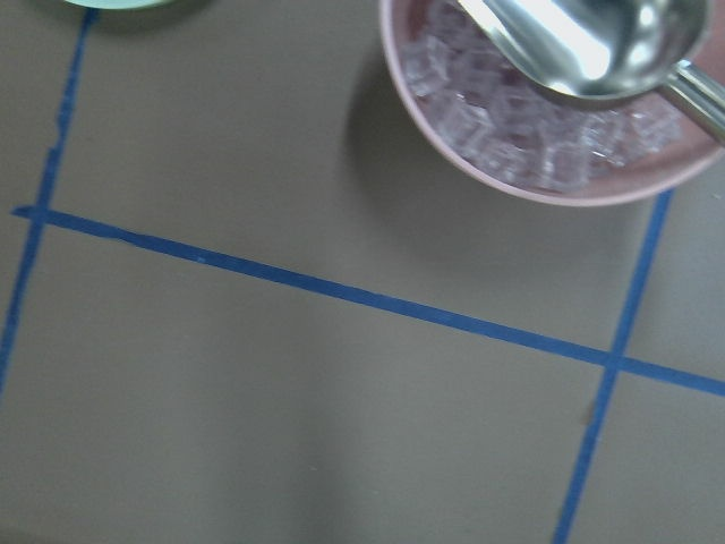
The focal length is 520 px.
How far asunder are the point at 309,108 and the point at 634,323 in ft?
0.862

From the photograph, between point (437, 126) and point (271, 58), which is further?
point (271, 58)

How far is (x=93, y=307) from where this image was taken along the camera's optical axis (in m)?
0.353

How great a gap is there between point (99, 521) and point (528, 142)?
1.235 ft

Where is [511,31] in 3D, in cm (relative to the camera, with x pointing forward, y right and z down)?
(26.4, 7.4, -12.1)

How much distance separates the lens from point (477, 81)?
0.301m

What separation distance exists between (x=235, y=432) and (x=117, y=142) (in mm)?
211

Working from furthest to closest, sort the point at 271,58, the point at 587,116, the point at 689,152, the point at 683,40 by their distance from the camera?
the point at 271,58
the point at 587,116
the point at 689,152
the point at 683,40

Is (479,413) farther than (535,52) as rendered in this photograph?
Yes

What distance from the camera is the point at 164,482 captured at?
36.0 cm

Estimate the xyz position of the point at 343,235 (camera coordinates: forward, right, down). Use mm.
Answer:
(352, -14, -24)

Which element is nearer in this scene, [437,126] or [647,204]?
[437,126]

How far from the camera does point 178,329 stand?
0.355 m

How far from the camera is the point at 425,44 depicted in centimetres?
29.8

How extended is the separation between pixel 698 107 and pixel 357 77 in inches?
7.78

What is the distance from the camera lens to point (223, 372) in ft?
1.170

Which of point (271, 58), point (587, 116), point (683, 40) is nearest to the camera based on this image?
point (683, 40)

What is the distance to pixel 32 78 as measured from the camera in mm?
347

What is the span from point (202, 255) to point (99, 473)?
166 millimetres

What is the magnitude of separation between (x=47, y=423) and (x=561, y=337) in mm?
355

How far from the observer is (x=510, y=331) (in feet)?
1.167

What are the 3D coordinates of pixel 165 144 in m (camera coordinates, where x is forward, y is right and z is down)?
(0.349, -0.132, -0.084)

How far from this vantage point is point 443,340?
1.167ft
